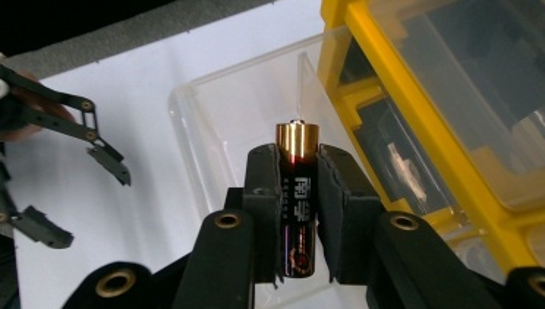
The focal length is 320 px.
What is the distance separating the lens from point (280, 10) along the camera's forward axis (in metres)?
0.441

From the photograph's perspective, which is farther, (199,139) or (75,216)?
(75,216)

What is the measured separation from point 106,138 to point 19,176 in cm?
10.4

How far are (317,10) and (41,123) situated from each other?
0.361 metres

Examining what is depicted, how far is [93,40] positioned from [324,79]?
113.9 centimetres

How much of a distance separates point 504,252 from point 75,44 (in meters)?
1.296

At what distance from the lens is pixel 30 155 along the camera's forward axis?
0.368 metres

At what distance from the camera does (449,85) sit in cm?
12.9

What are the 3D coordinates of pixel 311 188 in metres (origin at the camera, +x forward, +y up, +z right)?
(0.097, -0.010, 0.012)

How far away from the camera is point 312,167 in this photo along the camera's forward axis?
0.098 metres

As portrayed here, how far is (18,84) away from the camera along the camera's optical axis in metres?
0.213

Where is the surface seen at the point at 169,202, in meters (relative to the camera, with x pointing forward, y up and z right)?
(0.348, -0.053, -0.113)

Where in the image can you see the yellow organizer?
[365, 51]

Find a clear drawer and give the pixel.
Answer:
(248, 125)

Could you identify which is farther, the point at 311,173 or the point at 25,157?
the point at 25,157

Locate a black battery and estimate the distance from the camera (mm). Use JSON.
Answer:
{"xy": [295, 163], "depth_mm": 97}

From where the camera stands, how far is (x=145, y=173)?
1.183ft

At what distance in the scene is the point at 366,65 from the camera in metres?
0.223

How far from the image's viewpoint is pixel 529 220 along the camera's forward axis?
11.0 cm

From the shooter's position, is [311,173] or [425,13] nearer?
[311,173]
